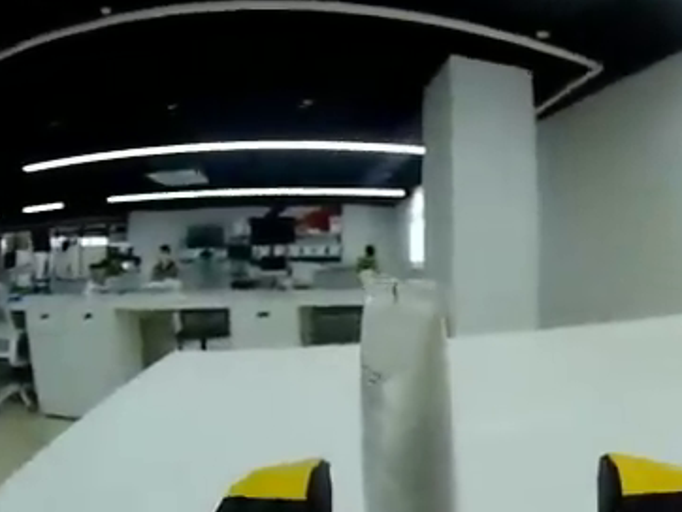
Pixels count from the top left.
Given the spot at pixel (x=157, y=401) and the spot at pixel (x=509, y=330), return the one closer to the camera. The spot at pixel (x=157, y=401).
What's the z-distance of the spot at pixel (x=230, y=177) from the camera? 567 cm.
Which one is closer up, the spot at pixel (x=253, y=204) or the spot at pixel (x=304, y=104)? The spot at pixel (x=304, y=104).
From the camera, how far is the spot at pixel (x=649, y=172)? 229 cm.
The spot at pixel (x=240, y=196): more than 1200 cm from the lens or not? Nope.
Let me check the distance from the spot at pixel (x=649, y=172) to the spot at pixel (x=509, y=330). 165 cm.
